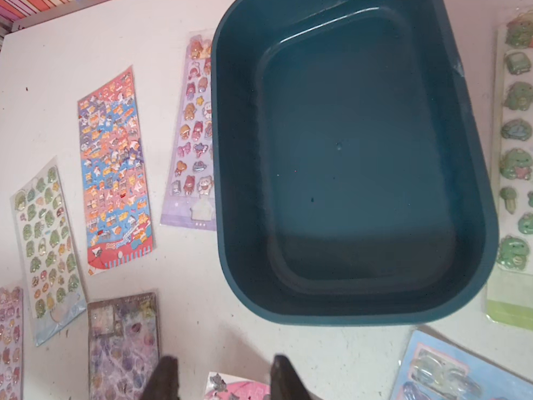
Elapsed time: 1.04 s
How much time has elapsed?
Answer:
1.04 s
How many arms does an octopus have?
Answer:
An octopus has eight arms.
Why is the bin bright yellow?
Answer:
It isn't yellow; it's dark teal.
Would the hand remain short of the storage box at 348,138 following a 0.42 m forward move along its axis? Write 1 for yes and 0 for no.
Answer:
0
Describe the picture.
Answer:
An empty dark teal bin sits on a pale surface, surrounded by colorful sticker sheets, with two dark gripper fingertips at the bottom edge.
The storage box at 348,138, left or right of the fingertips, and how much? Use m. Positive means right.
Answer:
+0.104
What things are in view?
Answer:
Sticker sheets, a teal bin, dark gripper fingers
